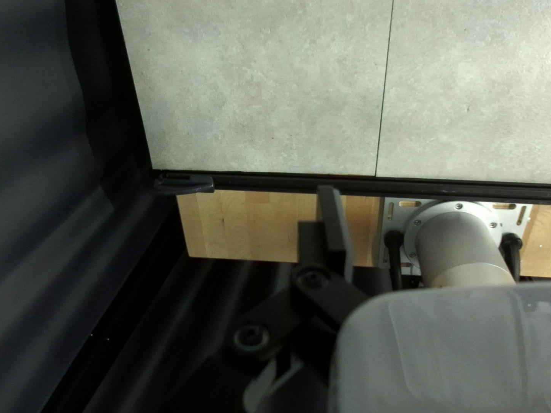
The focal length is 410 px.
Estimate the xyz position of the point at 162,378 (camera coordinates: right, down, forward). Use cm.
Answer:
(-19.7, 30.2, 71.9)

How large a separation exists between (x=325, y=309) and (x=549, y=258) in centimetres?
58.3

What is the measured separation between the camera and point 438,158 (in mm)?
504

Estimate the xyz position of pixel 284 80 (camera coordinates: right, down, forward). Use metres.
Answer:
(0.011, -0.147, 0.480)

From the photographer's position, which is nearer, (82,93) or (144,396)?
(82,93)

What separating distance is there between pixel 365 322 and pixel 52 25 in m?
0.61

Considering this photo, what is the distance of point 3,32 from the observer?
1.529 ft

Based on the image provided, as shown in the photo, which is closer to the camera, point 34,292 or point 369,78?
point 369,78

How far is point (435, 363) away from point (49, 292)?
0.70 meters

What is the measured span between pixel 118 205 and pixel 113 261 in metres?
0.12

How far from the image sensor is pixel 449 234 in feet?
1.56

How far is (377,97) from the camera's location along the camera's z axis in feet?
1.56

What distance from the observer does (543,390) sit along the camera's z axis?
6.2cm

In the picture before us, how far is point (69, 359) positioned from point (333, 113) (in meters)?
0.64

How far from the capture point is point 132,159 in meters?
0.84

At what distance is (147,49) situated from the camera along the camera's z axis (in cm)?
48.2

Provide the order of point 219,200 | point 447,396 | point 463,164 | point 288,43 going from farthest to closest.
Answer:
1. point 219,200
2. point 463,164
3. point 288,43
4. point 447,396

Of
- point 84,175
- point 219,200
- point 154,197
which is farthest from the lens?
point 154,197

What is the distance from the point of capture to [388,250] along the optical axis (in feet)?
1.88

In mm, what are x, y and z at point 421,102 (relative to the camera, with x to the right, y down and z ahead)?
(167, -119, 472)

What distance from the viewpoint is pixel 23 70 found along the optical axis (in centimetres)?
50.6

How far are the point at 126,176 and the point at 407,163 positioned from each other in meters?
0.56
